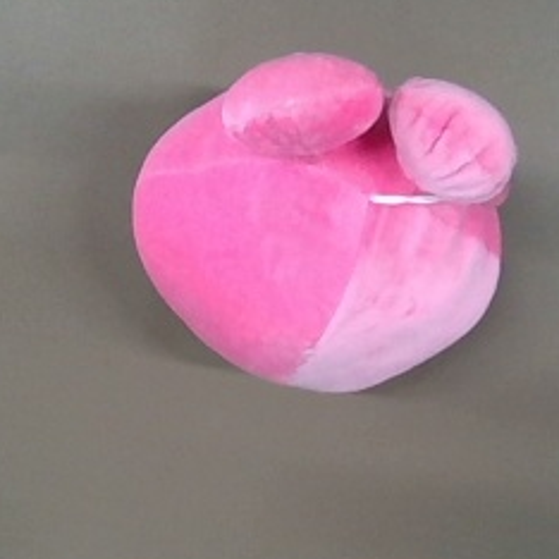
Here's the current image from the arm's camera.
From the lens, the toy at pixel x=316, y=211 is about 15.3 inches away.
The toy at pixel x=316, y=211 is roughly 7.1 inches across.
